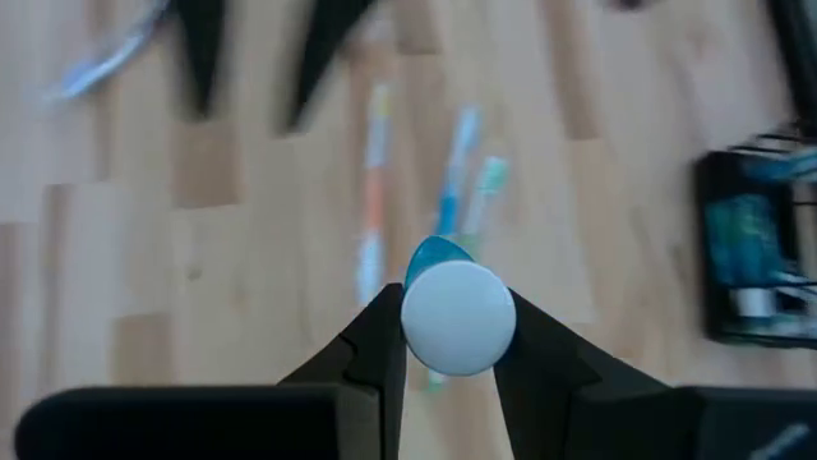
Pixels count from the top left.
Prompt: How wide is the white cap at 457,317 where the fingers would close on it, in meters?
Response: 0.023 meters.

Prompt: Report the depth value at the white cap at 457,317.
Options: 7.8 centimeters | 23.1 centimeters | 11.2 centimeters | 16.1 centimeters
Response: 7.8 centimeters

